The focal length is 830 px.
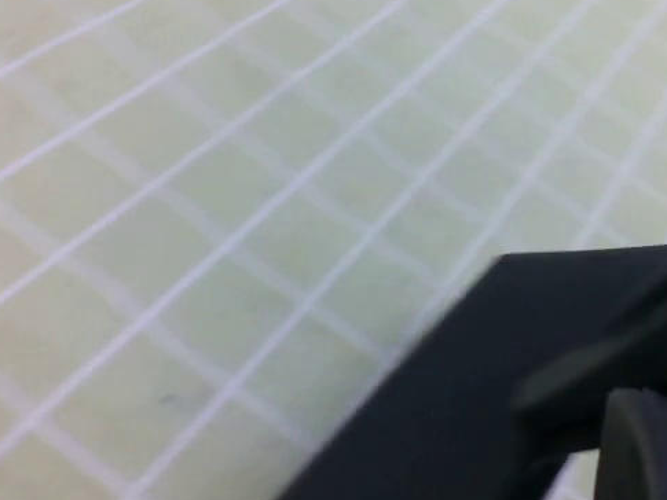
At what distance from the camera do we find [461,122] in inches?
16.01

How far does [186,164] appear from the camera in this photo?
1.094 feet

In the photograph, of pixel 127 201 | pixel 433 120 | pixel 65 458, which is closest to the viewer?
pixel 65 458

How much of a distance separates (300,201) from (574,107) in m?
0.184

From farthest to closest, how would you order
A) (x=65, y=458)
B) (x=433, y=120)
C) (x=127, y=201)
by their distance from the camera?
(x=433, y=120), (x=127, y=201), (x=65, y=458)

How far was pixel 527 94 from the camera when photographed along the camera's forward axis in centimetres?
43.9

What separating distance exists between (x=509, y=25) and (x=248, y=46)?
0.539 ft

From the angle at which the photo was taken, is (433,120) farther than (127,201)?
Yes

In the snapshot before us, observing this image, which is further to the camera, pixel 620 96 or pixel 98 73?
pixel 620 96

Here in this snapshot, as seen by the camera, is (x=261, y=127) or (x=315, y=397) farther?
(x=261, y=127)

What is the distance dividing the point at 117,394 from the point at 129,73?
0.486ft

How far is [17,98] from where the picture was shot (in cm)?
32.5

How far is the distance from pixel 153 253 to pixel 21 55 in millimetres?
103

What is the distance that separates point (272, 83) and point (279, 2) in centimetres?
5.8

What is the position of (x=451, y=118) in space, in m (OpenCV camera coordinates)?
(0.057, -0.064, 0.406)

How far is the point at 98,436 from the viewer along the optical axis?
0.255m

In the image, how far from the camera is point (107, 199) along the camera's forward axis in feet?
1.019

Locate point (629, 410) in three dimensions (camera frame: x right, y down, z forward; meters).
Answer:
(0.036, 0.019, 0.100)

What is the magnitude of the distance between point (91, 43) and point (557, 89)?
9.48 inches

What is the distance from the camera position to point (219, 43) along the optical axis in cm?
38.1

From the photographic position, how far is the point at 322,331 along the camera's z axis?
306mm

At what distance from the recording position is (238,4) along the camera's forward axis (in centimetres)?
40.2

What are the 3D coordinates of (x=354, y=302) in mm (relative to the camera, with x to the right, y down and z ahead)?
(8, 20, 319)
